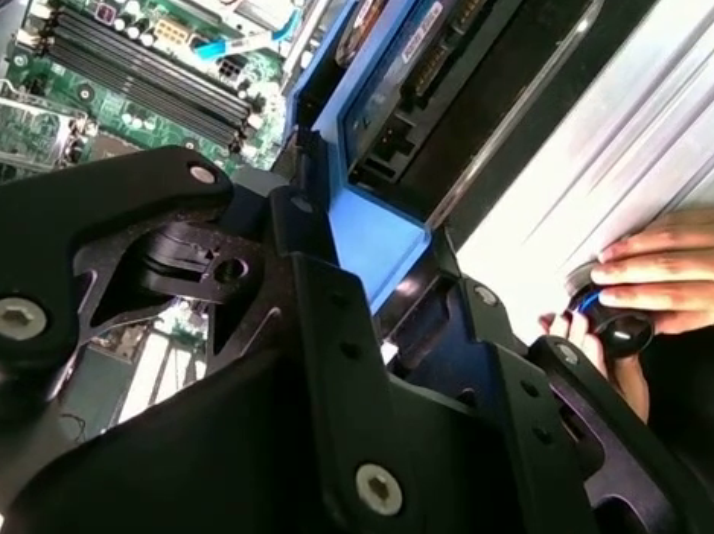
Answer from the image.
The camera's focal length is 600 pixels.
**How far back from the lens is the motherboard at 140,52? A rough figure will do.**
14 inches.

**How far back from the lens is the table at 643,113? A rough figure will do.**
17 inches.

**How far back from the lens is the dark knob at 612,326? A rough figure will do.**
18 inches.

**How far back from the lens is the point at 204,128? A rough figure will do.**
15 inches.

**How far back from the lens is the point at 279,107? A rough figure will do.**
15 inches.

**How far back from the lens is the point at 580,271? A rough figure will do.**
19 inches.

